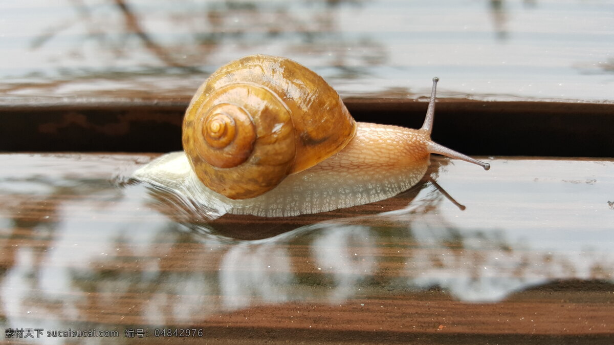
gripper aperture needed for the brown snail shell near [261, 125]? 2.0 cm
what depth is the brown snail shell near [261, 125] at 5.0 cm
